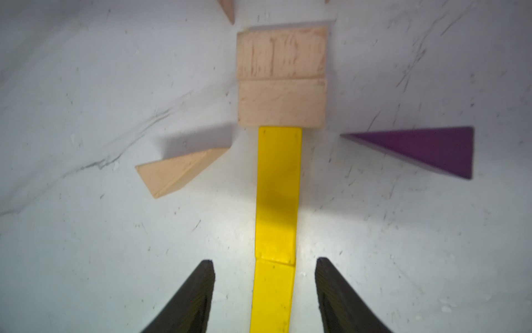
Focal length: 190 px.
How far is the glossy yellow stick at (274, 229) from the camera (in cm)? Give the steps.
Actual size ≈ 3.0 cm
Edges: (255, 229), (296, 231)
Size in pixels = √((296 - 255)² + (231 - 229)²) = 41 px
Depth = focal length · actual size / size in pixels = 190 · 3.0 / 41 = 13.9 cm
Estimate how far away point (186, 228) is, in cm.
16.7
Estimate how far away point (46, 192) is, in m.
0.199
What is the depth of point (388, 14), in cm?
12.1
